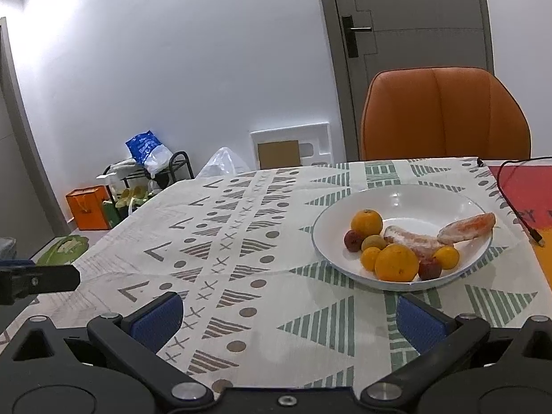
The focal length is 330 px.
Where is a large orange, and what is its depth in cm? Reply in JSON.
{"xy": [395, 264], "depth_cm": 30.3}
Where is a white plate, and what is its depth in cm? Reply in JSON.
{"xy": [420, 209], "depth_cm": 41.4}
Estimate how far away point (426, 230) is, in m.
0.39
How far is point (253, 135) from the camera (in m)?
1.90
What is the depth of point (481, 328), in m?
0.08
